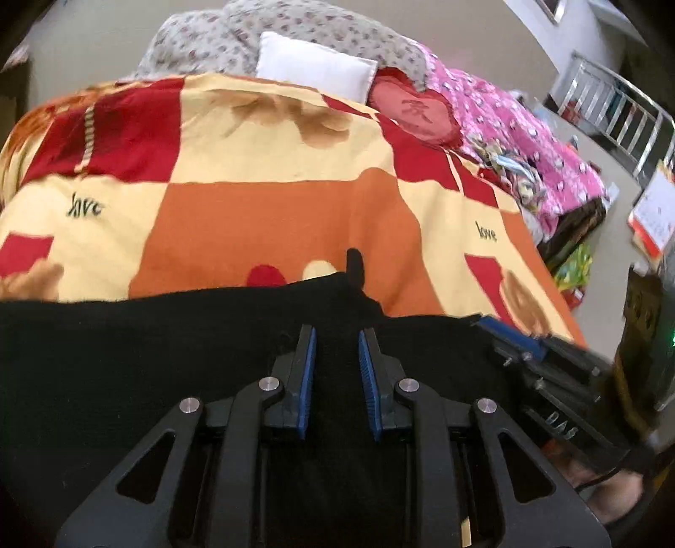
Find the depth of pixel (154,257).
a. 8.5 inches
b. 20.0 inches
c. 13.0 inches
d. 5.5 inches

d

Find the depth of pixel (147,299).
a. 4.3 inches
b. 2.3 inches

a

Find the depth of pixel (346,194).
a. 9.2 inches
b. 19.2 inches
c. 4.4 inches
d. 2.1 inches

a

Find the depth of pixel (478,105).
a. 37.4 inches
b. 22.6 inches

a

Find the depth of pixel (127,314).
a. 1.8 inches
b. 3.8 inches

b

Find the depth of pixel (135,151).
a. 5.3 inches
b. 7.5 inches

b

